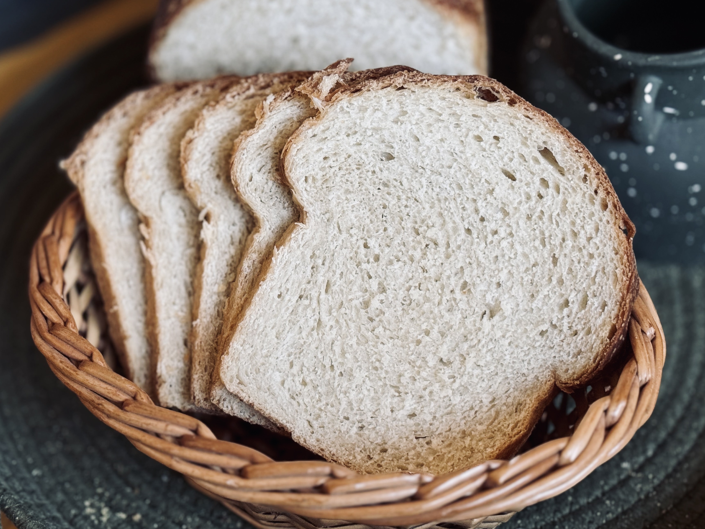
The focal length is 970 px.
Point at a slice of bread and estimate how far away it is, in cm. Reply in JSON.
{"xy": [434, 276], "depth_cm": 29.0}
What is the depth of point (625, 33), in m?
0.360
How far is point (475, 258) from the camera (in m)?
0.287
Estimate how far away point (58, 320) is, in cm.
28.5
